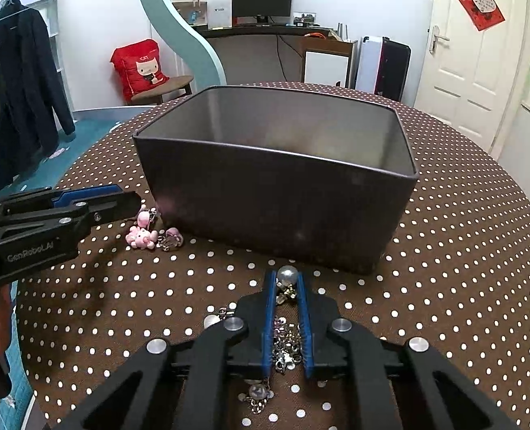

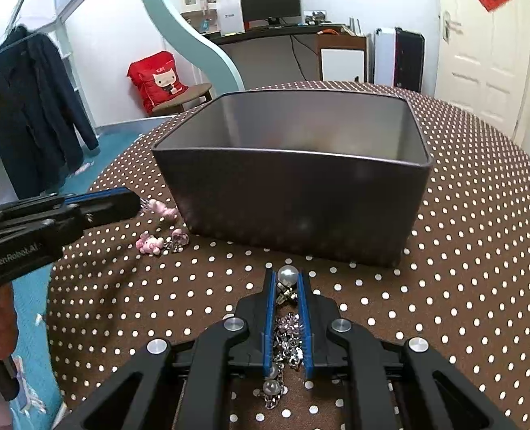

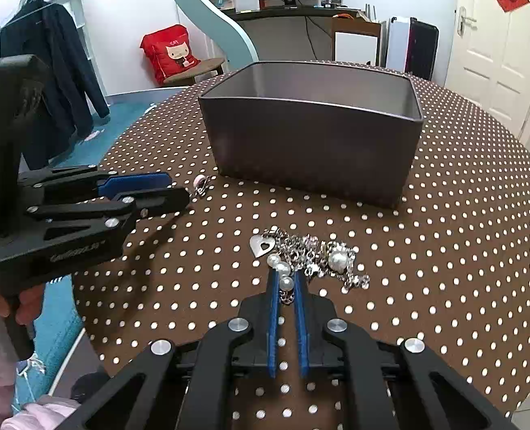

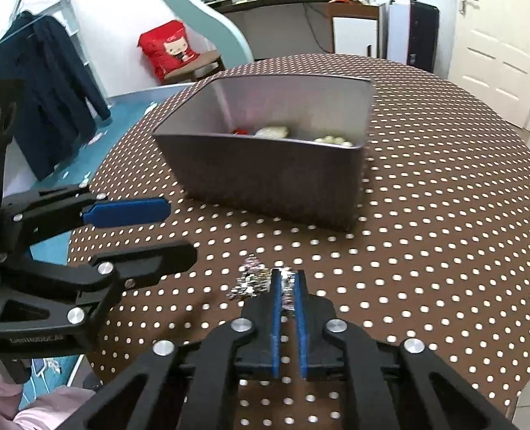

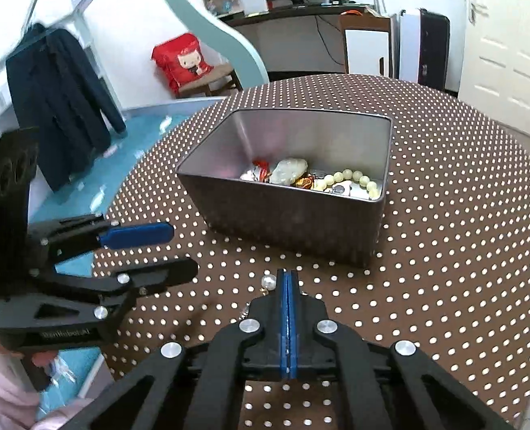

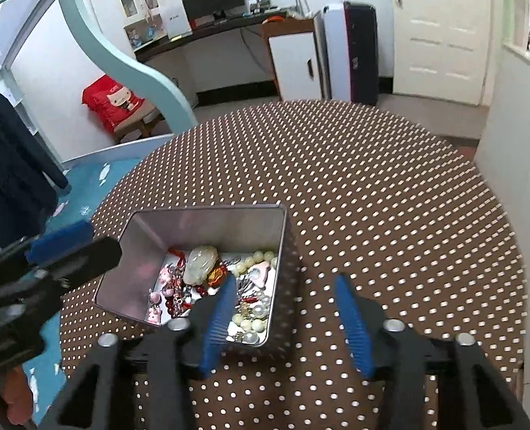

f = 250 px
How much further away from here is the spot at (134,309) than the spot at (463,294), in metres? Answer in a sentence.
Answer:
From the viewpoint, the spot at (134,309) is farther than the spot at (463,294) by approximately 0.049 meters.
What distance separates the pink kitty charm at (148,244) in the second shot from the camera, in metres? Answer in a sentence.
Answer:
The camera is separated from the pink kitty charm at (148,244) in the second shot by 0.164 meters.
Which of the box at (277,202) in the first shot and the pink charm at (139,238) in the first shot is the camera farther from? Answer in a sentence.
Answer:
Of the box at (277,202) in the first shot and the pink charm at (139,238) in the first shot, the more remote from the camera is the pink charm.
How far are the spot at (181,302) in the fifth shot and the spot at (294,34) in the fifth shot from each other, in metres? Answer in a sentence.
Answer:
The spot at (294,34) in the fifth shot lies at a distance from the spot at (181,302) in the fifth shot of about 2.391 meters.
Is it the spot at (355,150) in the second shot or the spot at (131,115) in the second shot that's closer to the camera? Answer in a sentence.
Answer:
The nearer to the camera, of the spot at (355,150) in the second shot and the spot at (131,115) in the second shot, is the spot at (355,150) in the second shot.
